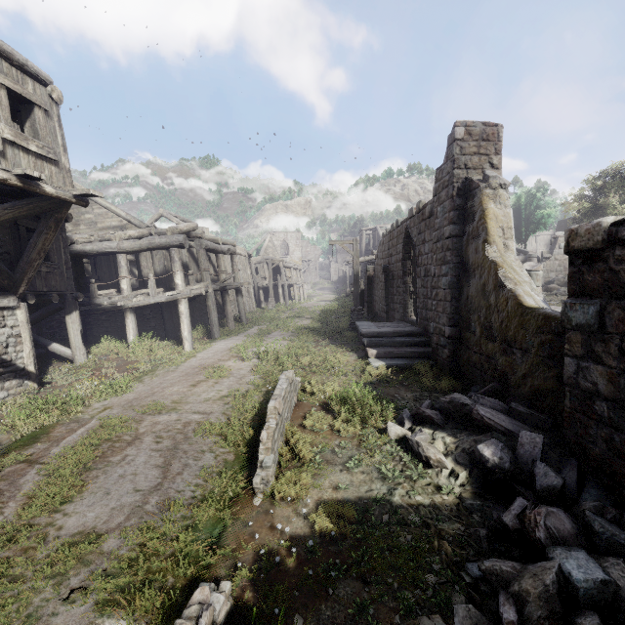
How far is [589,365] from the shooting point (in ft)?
13.9

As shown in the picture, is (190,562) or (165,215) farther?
(165,215)

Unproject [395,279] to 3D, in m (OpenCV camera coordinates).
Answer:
(4.31, -1.71, 16.31)

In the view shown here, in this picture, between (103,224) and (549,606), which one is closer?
(549,606)

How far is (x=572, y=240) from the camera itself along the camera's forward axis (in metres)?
4.36

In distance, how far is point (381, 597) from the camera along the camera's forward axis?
3320 mm

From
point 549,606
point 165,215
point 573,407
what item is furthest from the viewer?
point 165,215

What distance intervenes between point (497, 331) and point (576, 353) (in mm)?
2559

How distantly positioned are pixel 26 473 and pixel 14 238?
25.1ft

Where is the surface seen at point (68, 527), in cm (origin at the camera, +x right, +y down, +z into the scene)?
(-321, 284, 412)

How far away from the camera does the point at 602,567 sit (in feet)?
10.0

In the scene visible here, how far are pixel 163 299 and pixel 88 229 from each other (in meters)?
6.81

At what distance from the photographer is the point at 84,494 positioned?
470 centimetres

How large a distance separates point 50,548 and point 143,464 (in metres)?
1.60

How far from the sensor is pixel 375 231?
166ft

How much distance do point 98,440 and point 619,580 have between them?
775 cm

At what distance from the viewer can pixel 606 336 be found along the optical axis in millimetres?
3965

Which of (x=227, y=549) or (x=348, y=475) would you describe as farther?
(x=348, y=475)

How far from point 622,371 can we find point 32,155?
12113 mm

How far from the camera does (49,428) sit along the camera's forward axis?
6.87 meters

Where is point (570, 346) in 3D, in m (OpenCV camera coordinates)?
(3.75, 0.49, 4.53)

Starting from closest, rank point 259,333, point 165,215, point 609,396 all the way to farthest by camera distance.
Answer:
point 609,396, point 259,333, point 165,215

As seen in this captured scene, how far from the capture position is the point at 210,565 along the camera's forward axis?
3635mm
